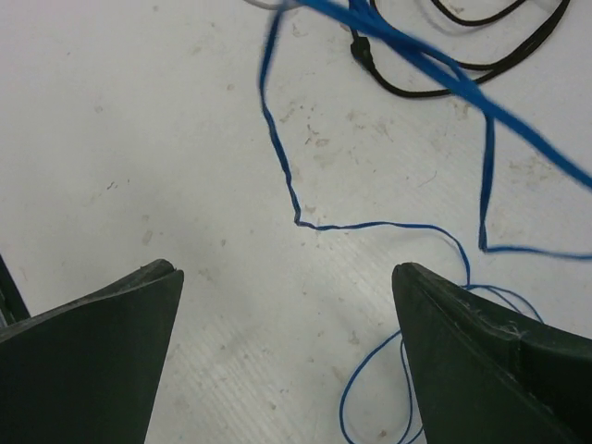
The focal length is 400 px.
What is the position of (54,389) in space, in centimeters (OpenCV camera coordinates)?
(-4.4, 3.1, 7.2)

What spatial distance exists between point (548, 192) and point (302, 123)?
0.592ft

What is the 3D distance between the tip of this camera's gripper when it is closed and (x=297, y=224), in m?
0.143

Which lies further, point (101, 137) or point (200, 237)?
point (101, 137)

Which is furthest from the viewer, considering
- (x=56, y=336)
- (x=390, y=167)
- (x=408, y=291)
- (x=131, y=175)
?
(x=131, y=175)

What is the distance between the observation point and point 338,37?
1.118 feet

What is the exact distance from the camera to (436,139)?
29.3 cm

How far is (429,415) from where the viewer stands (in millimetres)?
113

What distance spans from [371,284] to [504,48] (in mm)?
211

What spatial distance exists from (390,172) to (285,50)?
0.148 meters

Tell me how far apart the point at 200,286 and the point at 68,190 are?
155 mm

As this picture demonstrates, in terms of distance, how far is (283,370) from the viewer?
26.0 cm

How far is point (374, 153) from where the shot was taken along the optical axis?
0.299 m

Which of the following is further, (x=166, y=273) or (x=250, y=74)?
(x=250, y=74)

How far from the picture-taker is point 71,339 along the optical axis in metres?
0.078

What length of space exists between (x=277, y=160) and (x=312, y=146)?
0.093ft

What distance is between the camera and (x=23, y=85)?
395 millimetres

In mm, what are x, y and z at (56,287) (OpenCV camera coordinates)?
(-188, 51, 311)

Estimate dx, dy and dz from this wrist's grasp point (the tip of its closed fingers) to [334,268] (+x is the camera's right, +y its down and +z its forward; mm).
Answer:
(30, 14, 126)

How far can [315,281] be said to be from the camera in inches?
10.82

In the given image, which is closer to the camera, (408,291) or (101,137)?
(408,291)

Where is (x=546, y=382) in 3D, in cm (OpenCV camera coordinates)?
(3.9, 2.5, 6.2)

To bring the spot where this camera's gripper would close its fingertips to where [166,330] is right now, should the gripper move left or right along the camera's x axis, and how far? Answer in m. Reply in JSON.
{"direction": "left", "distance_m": 0.040}

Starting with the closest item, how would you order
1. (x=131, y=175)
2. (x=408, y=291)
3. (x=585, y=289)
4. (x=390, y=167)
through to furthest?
1. (x=408, y=291)
2. (x=585, y=289)
3. (x=390, y=167)
4. (x=131, y=175)

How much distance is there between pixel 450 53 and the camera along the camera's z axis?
12.39 inches

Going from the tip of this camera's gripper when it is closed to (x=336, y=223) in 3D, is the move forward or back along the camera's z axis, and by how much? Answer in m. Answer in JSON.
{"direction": "forward", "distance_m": 0.137}

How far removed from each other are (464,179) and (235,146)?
175 mm
